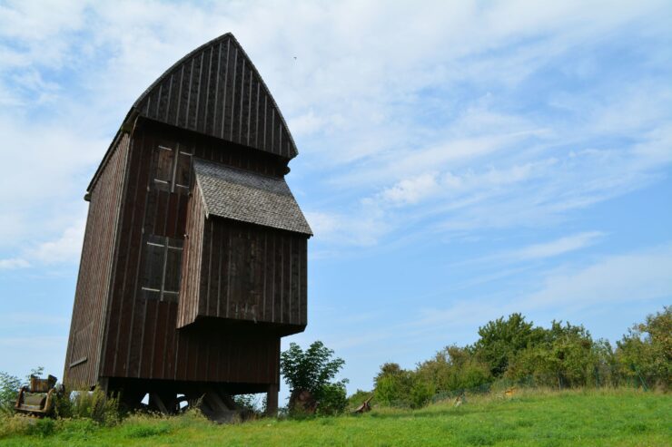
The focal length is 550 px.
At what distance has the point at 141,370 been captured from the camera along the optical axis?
57.3ft

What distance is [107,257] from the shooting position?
1892cm

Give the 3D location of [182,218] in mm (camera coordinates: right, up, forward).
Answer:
(-5440, 160, 19594)

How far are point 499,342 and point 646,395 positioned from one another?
33.5 meters

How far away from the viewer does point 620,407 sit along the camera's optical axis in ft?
66.4

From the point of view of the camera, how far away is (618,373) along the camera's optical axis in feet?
102

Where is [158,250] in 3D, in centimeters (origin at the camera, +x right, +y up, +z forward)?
(-605, -93, 1889)

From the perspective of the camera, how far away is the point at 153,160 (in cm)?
1969

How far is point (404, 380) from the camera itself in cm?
4006

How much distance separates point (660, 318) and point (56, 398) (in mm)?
31159

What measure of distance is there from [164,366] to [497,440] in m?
10.5

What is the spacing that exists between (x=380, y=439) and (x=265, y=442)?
264cm

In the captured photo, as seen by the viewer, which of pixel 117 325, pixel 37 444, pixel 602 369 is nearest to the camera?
pixel 37 444

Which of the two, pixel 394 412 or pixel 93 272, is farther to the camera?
pixel 394 412

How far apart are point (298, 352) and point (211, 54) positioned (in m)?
12.5

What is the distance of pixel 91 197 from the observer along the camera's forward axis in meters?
25.9

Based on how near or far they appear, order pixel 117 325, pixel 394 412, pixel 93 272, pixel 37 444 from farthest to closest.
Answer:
pixel 394 412 → pixel 93 272 → pixel 117 325 → pixel 37 444

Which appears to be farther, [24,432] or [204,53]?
[204,53]

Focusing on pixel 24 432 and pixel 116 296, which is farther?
pixel 116 296

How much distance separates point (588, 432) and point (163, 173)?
50.7 feet

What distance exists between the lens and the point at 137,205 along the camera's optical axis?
18953 millimetres

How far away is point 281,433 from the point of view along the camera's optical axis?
46.2ft

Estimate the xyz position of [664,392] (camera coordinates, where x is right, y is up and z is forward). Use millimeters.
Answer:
(16646, -8565, 28109)
